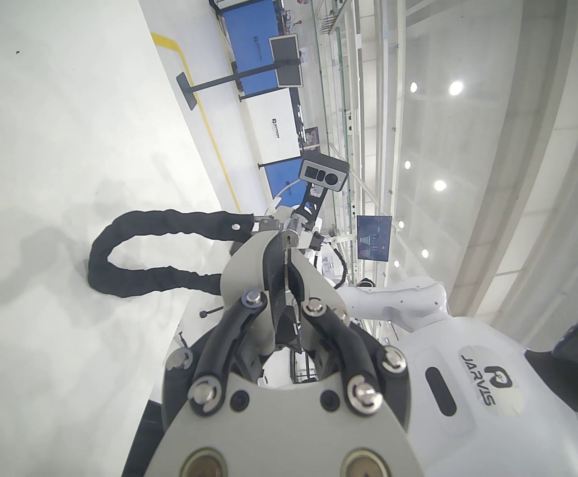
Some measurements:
Input: How far into the scene is the spot at pixel 390,46, counting from the camera (m)?
Output: 3.60 meters
Input: camera to the spot at pixel 371,240 distance pls
Report lengths in m.
Output: 3.69 meters
Input: Estimate the distance from the camera to the spot at pixel 123,97. Report lengths in m.
Output: 0.32 meters
